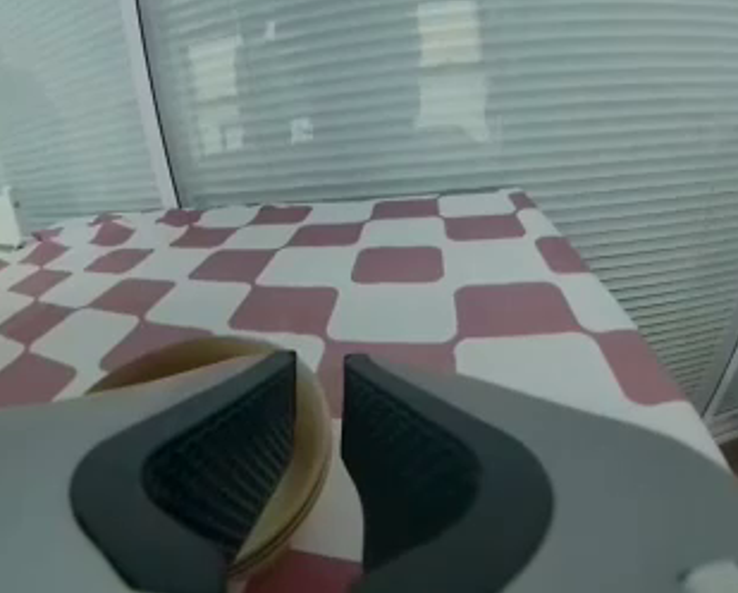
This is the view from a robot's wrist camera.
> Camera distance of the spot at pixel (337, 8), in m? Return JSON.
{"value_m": 0.362}
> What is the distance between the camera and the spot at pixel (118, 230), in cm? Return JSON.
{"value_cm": 47.3}
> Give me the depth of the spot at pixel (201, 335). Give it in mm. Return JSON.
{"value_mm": 268}
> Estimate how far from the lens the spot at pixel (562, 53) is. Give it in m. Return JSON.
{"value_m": 0.368}
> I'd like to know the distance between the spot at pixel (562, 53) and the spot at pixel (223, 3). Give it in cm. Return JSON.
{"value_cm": 47.5}
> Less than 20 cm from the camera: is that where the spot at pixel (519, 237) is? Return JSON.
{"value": false}
